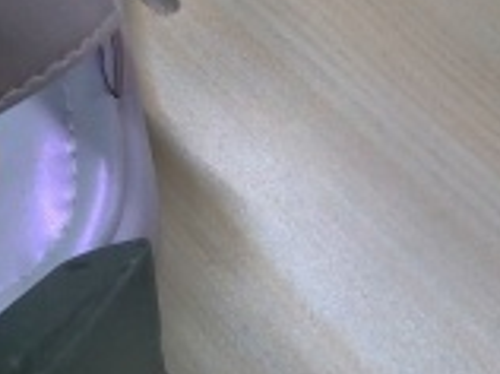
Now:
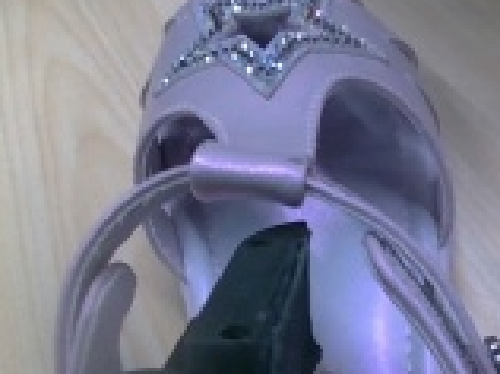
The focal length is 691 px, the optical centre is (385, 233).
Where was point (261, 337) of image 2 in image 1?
on the gripper
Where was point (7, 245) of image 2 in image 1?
out of view
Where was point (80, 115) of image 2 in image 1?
out of view
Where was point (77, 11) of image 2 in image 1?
out of view
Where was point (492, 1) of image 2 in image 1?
out of view
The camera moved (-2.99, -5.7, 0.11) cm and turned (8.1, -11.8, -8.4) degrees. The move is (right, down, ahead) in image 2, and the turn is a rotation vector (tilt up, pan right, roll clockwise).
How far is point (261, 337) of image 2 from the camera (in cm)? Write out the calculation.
In image 1: it moves with the camera, so can't triangulate
Depth by eye ≈ 7.1 cm
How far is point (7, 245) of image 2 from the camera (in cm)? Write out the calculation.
In image 1: out of view, so can't triangulate
Depth by eye ≈ 18.0 cm
